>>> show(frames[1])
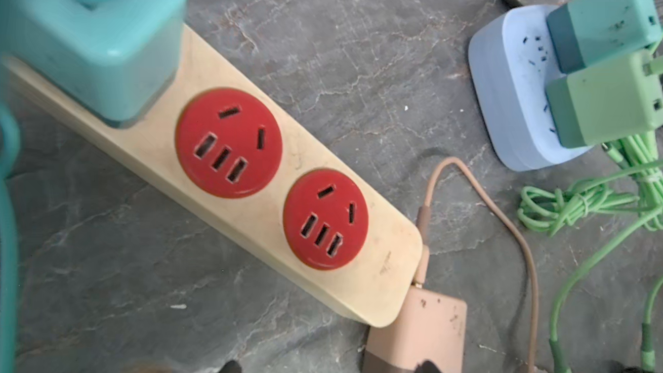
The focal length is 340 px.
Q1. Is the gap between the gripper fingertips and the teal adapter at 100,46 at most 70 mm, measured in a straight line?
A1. no

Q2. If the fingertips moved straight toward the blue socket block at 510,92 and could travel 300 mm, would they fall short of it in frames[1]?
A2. no

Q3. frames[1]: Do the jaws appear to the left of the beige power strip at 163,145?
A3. no

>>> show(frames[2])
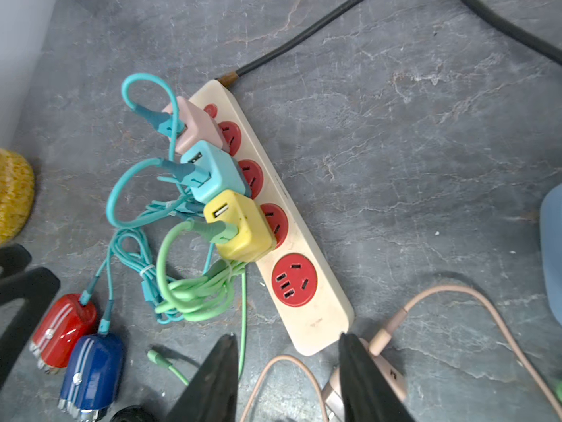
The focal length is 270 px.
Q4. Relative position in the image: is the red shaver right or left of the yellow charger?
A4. left

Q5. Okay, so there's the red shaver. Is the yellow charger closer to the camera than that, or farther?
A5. closer

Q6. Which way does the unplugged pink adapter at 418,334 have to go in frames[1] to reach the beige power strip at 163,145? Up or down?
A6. up

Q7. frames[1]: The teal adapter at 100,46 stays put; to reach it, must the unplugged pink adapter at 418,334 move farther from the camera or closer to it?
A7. closer

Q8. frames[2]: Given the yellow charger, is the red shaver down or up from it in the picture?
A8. down

